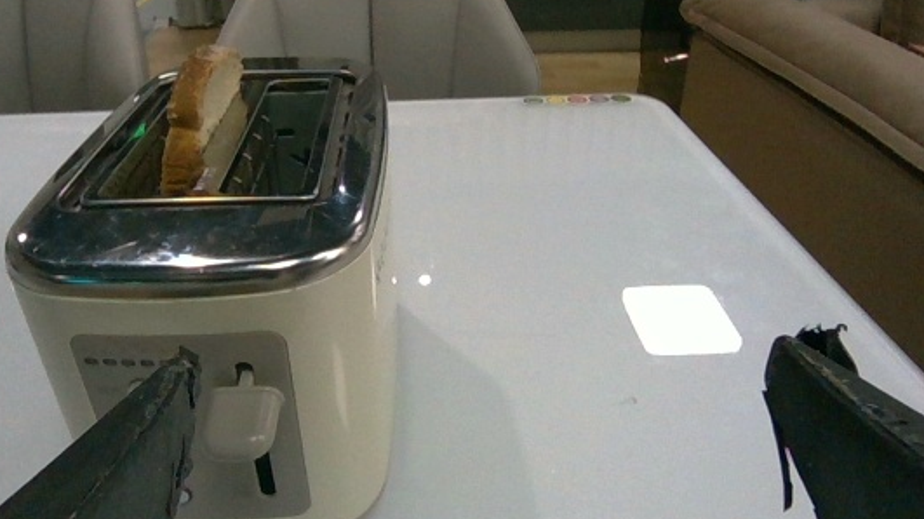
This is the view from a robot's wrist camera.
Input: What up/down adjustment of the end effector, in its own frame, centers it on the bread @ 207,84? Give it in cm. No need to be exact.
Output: 5 centimetres down
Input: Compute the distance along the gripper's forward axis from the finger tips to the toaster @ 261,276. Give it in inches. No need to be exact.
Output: 5 inches
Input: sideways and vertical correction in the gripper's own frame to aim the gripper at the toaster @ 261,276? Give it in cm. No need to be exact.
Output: 6 centimetres to the left / 8 centimetres down
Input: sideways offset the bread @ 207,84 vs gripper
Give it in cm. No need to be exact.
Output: 10 centimetres to the left
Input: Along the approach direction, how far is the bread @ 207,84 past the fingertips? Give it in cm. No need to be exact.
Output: 24 centimetres
